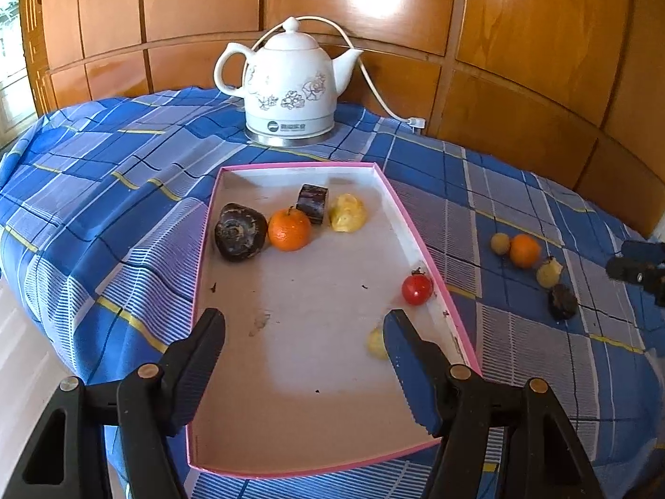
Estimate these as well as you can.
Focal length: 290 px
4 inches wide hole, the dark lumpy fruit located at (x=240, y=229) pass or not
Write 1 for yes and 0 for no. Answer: 1
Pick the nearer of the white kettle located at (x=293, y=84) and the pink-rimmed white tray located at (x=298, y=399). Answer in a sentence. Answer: Pretty sure it's the pink-rimmed white tray.
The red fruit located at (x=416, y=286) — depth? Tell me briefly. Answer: Depth: 8.6 inches.
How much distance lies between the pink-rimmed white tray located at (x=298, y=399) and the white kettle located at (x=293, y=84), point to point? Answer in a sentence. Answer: They're about 14.9 inches apart.
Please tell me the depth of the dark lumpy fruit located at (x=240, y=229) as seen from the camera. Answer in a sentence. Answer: The camera is 9.7 inches from the dark lumpy fruit located at (x=240, y=229).
